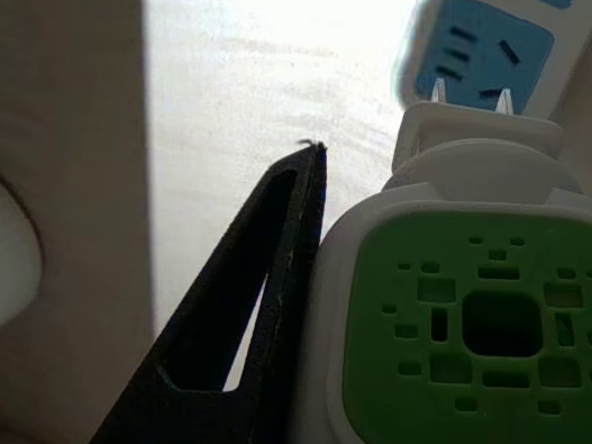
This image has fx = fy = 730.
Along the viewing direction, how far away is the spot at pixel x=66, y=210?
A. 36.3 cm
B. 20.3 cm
A

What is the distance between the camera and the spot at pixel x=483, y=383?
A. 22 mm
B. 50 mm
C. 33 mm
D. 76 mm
D

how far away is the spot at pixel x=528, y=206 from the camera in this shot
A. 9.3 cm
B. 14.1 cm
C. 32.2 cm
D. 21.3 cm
A

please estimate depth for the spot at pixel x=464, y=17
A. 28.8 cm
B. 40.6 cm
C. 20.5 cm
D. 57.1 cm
C

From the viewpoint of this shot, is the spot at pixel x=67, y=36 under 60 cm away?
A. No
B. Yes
B

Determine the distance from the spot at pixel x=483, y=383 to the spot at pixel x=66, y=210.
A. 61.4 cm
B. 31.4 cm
B

